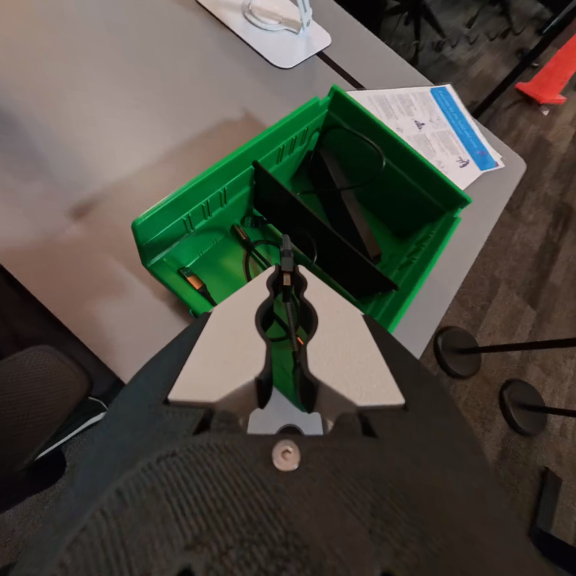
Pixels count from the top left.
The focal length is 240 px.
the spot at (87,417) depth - 358 millimetres.
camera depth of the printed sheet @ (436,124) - 470 millimetres.
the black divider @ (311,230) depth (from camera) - 271 millimetres.
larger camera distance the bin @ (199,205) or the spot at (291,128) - The spot at (291,128).
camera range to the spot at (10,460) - 189 millimetres.
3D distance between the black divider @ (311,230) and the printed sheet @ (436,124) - 415 millimetres.
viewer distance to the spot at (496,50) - 2163 millimetres.
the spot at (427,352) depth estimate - 1147 millimetres.
